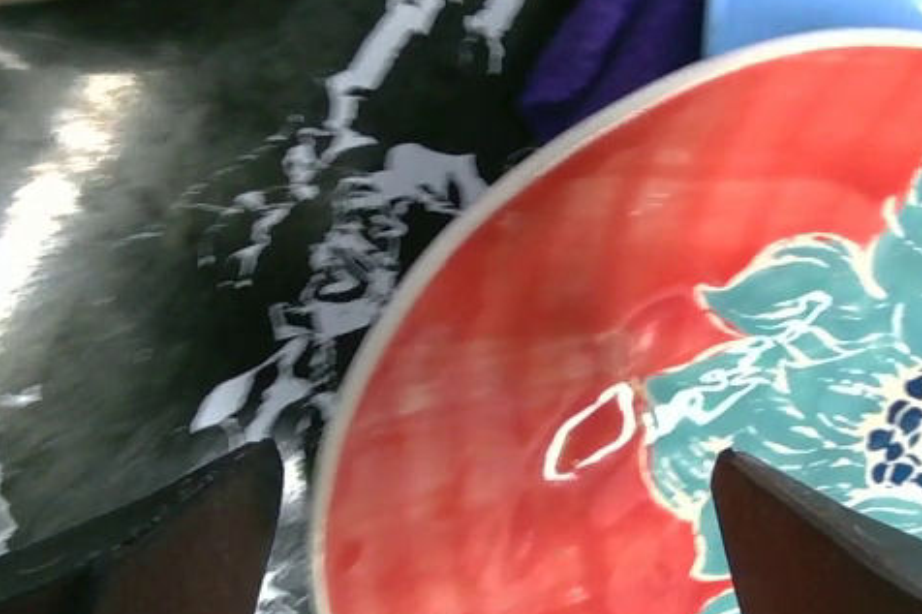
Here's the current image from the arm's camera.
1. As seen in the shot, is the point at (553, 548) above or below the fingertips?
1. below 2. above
1.
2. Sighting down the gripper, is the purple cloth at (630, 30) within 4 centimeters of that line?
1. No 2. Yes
1.
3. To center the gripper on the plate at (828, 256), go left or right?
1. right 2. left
1.
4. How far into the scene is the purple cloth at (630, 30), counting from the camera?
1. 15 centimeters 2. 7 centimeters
1.
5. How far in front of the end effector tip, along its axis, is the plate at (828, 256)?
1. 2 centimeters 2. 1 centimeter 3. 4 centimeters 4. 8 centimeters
3.
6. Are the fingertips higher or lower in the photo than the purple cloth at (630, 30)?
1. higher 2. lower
2.
